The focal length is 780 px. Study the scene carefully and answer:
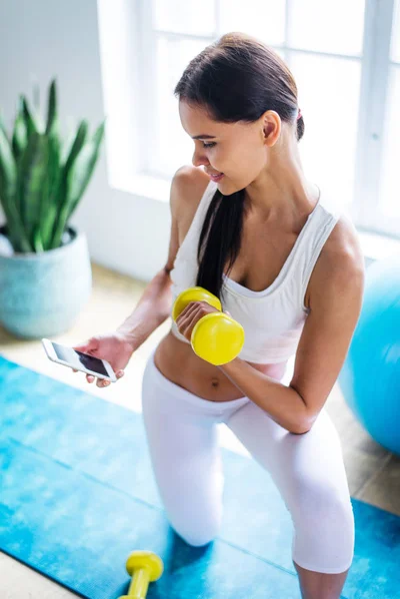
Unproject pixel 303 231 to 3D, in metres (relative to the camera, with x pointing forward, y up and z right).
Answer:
(1.67, 0.15, 0.22)

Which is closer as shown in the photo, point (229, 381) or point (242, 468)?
point (229, 381)

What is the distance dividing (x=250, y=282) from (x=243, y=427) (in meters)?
0.37

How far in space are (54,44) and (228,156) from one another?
2.08 m

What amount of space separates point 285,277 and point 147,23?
1.93 metres

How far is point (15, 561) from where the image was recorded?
6.91 feet

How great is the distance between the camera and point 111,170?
3.43 meters

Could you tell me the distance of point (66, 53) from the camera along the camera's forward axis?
3.33m

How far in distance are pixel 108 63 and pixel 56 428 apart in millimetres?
1531

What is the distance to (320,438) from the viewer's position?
1799 millimetres

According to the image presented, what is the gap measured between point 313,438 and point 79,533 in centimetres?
78

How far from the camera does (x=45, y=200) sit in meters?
2.88

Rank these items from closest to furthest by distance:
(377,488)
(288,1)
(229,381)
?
1. (229,381)
2. (377,488)
3. (288,1)

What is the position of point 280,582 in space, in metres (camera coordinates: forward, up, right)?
(2.01, -0.73, 0.21)

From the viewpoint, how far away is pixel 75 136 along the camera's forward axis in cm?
303

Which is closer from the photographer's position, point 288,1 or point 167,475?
point 167,475

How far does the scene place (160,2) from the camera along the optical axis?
3.20 meters

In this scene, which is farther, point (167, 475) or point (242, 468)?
point (242, 468)

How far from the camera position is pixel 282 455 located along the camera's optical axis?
1.77 meters

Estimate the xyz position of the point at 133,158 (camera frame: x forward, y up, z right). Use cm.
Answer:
(347, 63, -30)

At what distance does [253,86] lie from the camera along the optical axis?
4.92 feet

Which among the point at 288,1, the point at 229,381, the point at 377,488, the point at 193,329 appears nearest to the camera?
the point at 193,329

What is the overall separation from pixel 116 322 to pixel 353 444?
1.16m
